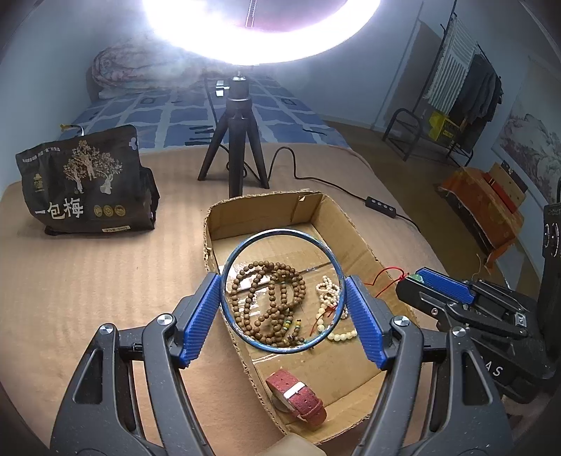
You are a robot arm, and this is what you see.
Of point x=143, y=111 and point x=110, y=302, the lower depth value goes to point x=110, y=302.
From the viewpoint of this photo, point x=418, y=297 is 12.1 cm away.
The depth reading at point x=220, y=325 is 20.5 cm.
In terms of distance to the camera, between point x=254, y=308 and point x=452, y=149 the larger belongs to point x=452, y=149.
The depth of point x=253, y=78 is 107.5 cm.
